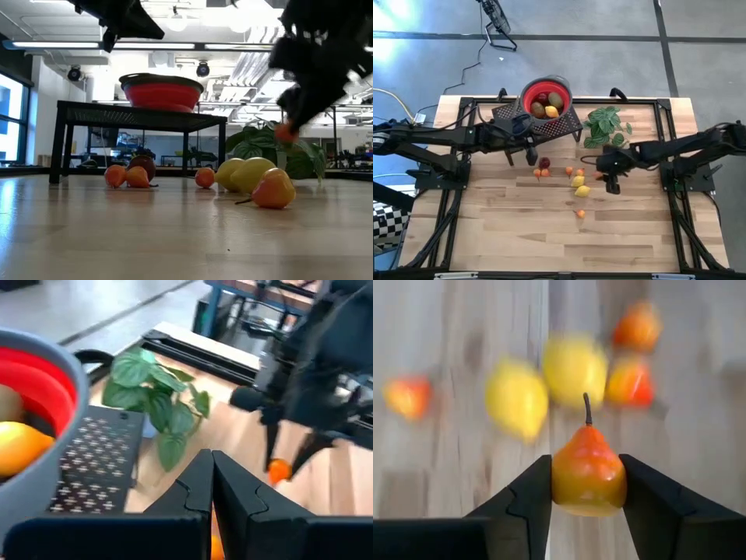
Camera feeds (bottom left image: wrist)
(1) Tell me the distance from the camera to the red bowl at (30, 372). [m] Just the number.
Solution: 0.236
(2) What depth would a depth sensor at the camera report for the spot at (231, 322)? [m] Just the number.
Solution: 2.456
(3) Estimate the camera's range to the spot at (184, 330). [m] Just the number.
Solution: 0.783
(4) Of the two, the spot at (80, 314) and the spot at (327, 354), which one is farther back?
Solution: spot at (80, 314)
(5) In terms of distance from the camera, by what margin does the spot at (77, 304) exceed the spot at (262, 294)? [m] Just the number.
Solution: 1.341
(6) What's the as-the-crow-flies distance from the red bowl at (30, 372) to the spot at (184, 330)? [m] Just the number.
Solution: 0.612
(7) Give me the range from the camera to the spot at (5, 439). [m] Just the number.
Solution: 0.187
